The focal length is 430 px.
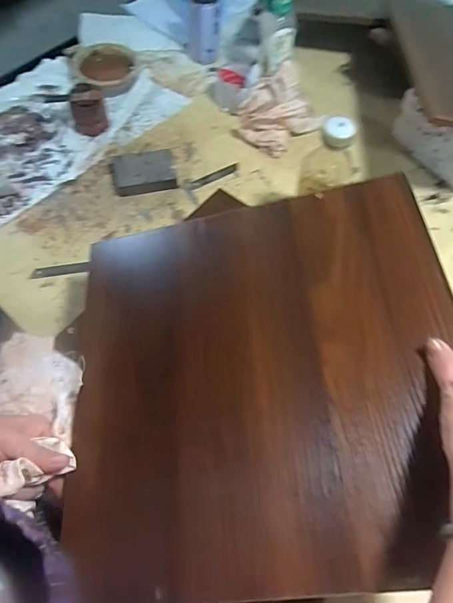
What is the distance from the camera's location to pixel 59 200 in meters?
0.731

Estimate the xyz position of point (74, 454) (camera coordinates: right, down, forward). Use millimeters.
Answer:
(-146, 148, 417)

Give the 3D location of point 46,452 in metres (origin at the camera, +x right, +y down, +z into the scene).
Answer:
(-0.163, 0.138, 0.394)

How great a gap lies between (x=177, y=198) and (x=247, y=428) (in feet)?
1.508

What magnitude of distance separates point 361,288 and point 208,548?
26.9 centimetres

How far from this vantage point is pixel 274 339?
0.435m

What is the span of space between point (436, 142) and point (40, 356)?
693 millimetres

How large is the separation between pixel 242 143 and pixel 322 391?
1.801ft

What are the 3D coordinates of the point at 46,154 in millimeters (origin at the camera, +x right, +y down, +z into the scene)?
(-336, -275, 808)

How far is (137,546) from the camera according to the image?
0.351m

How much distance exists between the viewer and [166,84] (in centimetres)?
91.0

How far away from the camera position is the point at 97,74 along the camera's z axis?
88.8 centimetres

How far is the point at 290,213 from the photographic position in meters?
0.488

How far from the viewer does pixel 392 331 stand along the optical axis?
39.3 centimetres

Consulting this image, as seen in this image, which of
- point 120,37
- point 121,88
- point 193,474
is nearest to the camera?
point 193,474

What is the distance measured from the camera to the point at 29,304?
25.18 inches

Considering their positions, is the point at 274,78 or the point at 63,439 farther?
the point at 274,78

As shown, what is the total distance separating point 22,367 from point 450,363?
16.46 inches

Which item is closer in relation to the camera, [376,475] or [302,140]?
[376,475]

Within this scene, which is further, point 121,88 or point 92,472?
point 121,88

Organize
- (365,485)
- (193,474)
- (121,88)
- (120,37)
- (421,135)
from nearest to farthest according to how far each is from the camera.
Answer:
1. (365,485)
2. (193,474)
3. (421,135)
4. (121,88)
5. (120,37)

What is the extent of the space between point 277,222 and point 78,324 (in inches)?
10.17

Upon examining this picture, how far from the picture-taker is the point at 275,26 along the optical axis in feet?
2.431
